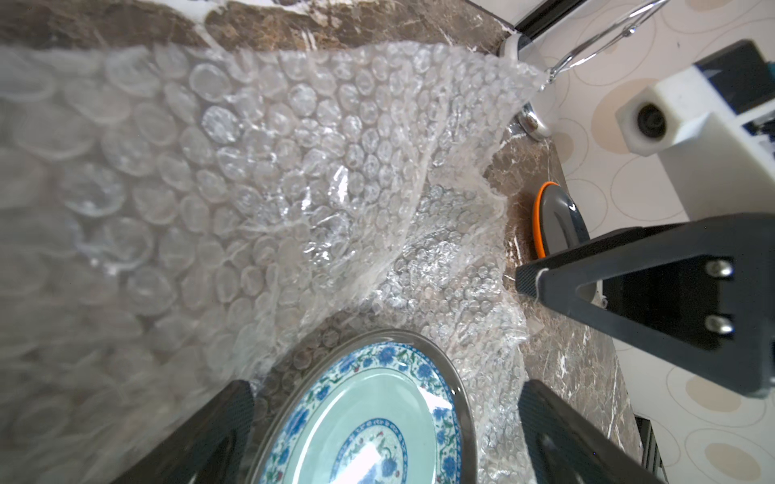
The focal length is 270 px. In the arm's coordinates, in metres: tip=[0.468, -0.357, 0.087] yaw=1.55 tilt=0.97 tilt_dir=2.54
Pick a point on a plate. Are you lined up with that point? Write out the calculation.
Plate: at (375, 422)
Spot straight below the gripper: (315, 374)
Offset right in the image ≈ 0.045 m
Offset up in the image ≈ -0.029 m
Image right, in the arm's axes = (cos(yaw), sin(yaw)) = (cos(1.55), sin(1.55)) = (0.021, 1.000)
Image up, in the arm's axes = (-sin(yaw), cos(yaw)) = (-1.000, 0.021)
Move = offset right × image right + offset up × image up = 0.045 × (0.021, 1.000) + (-0.029) × (-1.000, 0.021) = (0.030, 0.044) m
Goal = tip + move = (0.468, -0.357) + (0.030, 0.044) = (0.498, -0.313) m
Length of the move = √(0.030² + 0.044²) = 0.053 m
Lined up (within 0.02 m)? 0.053 ≥ 0.02, so no
